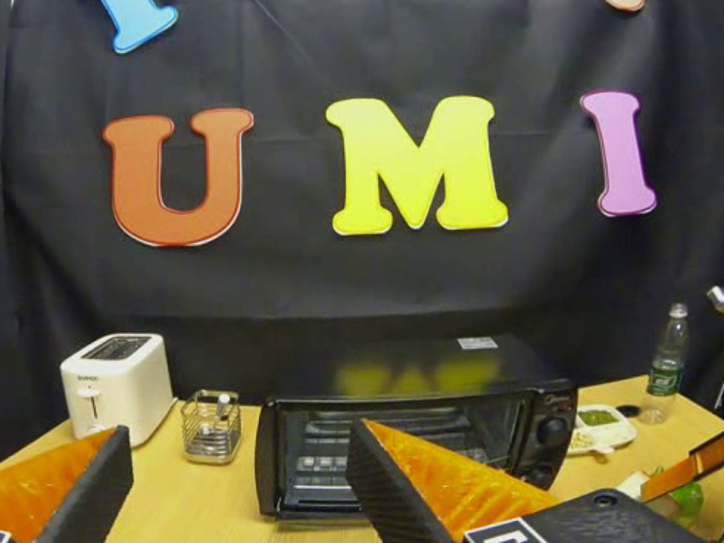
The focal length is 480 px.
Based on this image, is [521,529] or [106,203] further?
[106,203]

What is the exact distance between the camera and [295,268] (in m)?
0.83

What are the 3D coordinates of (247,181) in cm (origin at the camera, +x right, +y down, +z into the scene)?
(-20.5, -18.6, 82.2)

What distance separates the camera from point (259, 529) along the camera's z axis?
1.466 feet

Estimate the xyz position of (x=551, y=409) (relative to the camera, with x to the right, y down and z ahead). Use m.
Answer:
(0.194, 0.155, 0.423)

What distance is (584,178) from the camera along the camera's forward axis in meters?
0.83

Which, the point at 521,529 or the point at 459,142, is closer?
the point at 521,529

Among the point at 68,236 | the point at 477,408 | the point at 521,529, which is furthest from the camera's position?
the point at 68,236

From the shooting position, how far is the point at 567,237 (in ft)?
2.76

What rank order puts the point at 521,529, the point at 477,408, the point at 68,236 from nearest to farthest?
1. the point at 521,529
2. the point at 477,408
3. the point at 68,236

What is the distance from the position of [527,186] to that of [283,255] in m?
0.49

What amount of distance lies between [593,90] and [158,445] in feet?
3.54

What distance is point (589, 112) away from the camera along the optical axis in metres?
0.83

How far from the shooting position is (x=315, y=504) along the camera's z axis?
462 millimetres

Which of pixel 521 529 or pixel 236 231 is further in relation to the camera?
pixel 236 231

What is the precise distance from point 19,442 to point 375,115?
1061 mm

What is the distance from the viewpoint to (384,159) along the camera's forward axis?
0.84 metres

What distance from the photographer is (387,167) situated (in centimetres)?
84.1

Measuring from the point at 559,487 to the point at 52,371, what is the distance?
0.98 meters

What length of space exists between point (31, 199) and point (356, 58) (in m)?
0.74

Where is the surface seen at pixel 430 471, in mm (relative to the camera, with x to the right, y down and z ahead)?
(22, 63, 121)

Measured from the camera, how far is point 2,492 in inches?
3.04

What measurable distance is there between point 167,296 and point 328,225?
336 mm
